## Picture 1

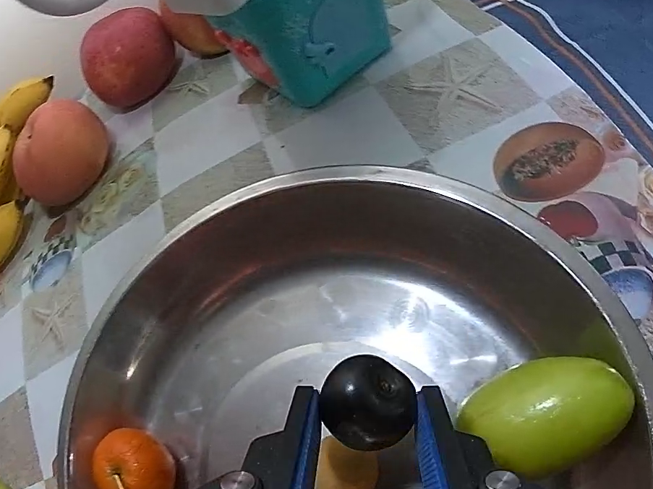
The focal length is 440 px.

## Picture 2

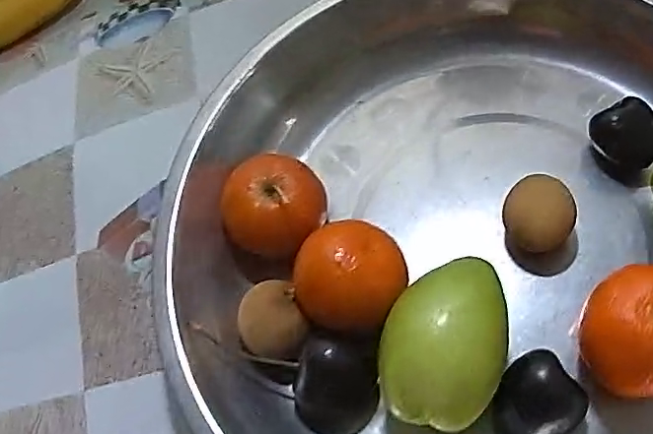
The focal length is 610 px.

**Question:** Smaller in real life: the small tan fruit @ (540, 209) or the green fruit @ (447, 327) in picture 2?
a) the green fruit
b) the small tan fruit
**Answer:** b)

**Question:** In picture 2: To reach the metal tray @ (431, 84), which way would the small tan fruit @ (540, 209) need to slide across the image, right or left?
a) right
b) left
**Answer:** b)

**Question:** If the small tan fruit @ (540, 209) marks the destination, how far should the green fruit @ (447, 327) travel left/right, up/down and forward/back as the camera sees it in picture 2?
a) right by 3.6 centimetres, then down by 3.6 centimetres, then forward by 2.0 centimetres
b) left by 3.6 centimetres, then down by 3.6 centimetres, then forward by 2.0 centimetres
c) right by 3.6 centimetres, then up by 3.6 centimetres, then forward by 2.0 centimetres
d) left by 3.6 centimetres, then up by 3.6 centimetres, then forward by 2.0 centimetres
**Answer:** c)

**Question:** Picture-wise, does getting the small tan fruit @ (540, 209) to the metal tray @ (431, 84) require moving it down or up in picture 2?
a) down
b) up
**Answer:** b)

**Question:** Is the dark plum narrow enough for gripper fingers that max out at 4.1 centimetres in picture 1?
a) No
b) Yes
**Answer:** b)

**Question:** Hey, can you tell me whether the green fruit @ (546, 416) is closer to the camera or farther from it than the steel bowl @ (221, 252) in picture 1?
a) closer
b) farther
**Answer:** a)

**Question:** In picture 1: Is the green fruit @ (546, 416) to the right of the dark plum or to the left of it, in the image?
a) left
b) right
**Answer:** b)

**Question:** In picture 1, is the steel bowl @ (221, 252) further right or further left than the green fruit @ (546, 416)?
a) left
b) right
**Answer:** a)

